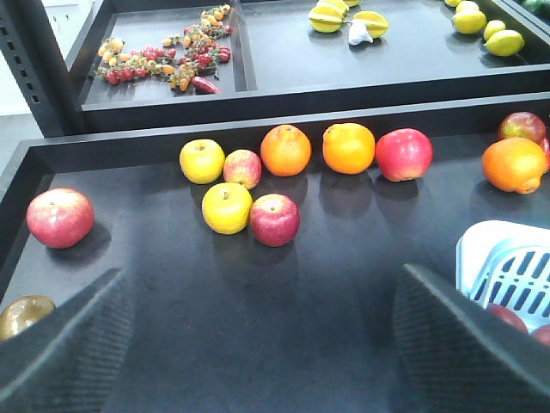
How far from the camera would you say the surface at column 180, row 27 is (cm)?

128.2cm

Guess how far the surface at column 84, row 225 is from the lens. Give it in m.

0.660m

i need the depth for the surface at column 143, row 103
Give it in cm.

86.0cm

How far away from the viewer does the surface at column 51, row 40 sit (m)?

0.722m

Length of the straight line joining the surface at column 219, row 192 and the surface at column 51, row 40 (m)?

0.388m

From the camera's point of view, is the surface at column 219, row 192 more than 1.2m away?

no

